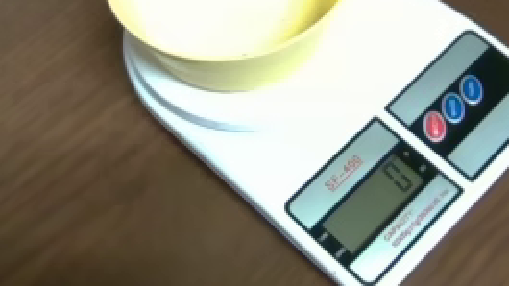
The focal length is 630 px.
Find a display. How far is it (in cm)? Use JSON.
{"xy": [390, 185], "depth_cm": 29.6}
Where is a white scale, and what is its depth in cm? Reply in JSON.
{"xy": [362, 150], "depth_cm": 30.3}
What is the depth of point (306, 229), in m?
0.290
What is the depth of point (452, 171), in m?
0.298
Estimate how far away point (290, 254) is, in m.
0.305
